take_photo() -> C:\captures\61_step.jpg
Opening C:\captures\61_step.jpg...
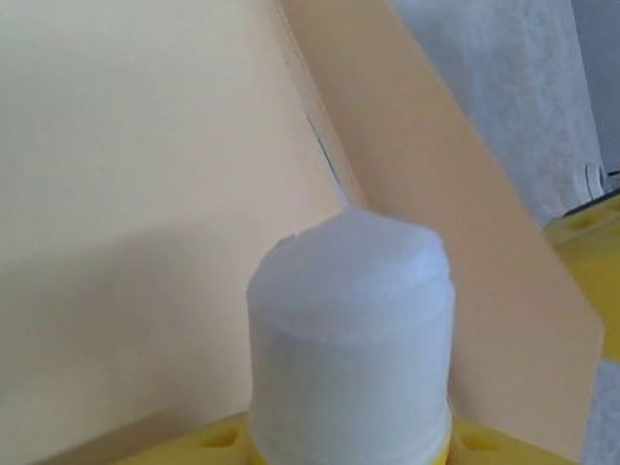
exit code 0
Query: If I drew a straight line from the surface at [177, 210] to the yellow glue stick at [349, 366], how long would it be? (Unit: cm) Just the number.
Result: 5.7
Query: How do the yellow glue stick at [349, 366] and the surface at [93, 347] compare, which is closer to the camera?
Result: yellow glue stick at [349, 366]
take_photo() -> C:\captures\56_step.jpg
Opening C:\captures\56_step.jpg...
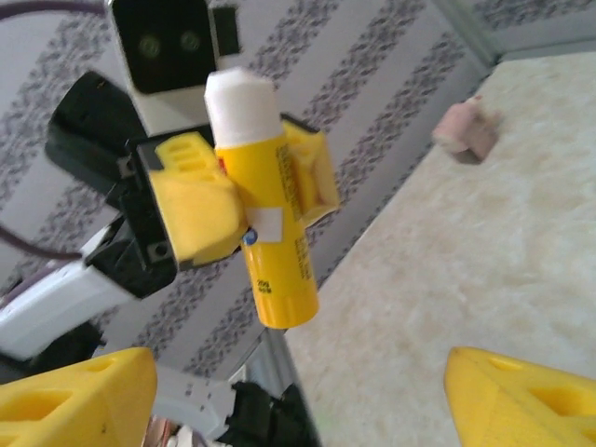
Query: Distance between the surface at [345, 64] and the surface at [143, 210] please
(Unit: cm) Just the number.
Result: 63.9
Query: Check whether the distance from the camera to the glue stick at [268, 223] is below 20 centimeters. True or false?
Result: true
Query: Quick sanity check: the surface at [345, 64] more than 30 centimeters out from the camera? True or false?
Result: true
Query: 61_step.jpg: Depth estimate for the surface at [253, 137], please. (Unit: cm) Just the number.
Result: 12.3
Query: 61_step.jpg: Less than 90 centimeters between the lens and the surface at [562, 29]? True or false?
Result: true
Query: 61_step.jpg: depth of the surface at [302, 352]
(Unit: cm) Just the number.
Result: 5.8
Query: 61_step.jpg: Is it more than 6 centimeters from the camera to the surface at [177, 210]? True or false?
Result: true
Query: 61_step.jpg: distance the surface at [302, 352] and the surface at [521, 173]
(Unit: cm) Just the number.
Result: 25.2
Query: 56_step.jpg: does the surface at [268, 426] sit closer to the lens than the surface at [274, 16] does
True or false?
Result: true
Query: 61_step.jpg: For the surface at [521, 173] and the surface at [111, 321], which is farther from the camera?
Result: surface at [521, 173]
